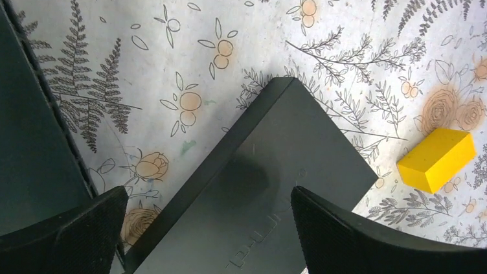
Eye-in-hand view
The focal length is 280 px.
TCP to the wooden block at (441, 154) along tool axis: 5.3 cm
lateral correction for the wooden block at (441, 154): 17.6 cm to the right
